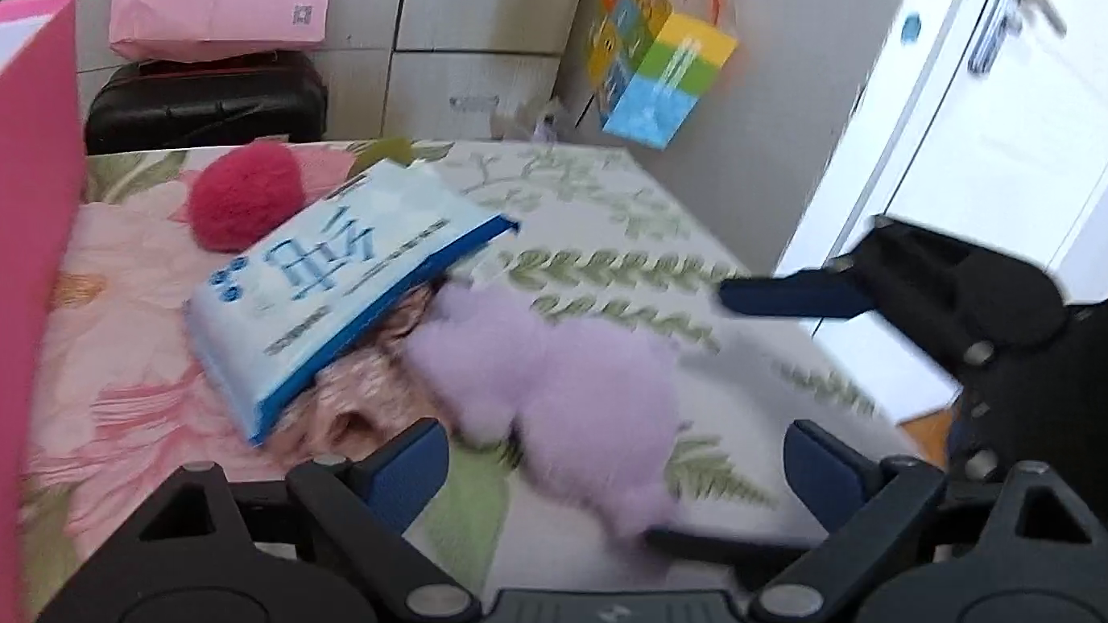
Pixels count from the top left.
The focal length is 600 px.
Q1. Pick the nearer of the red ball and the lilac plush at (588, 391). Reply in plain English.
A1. It's the lilac plush.

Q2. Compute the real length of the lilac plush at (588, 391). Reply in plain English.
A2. close to 0.096 m

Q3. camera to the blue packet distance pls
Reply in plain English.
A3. Approximately 0.184 m.

